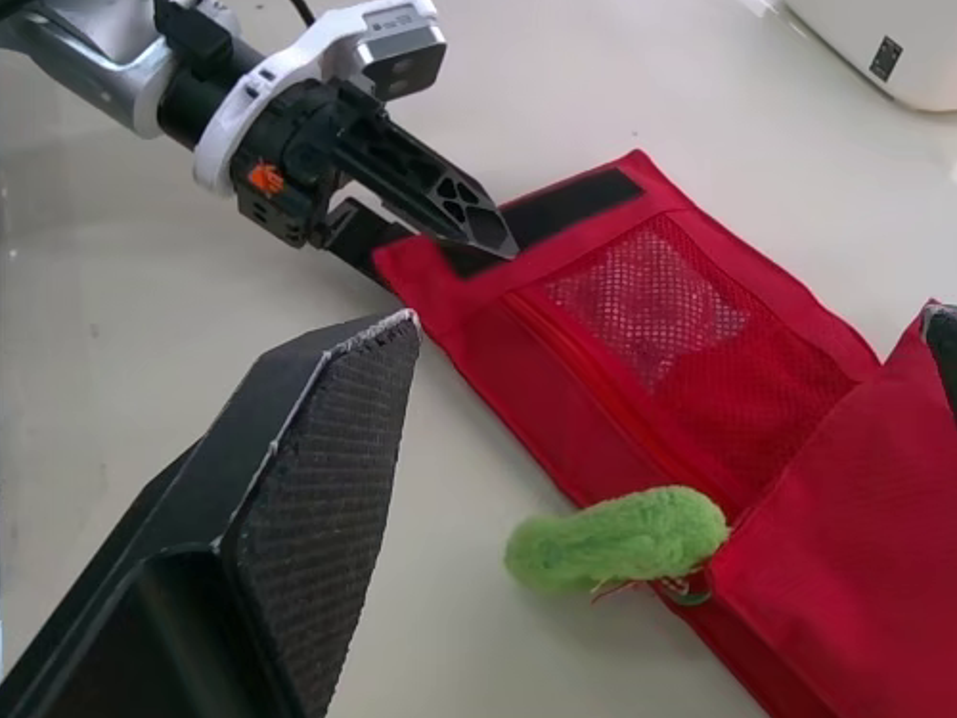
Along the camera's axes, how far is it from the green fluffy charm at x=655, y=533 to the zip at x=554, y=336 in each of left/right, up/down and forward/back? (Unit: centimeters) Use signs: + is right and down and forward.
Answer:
[-3.6, -5.5, 9.2]
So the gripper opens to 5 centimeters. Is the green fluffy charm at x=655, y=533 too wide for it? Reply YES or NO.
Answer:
NO.
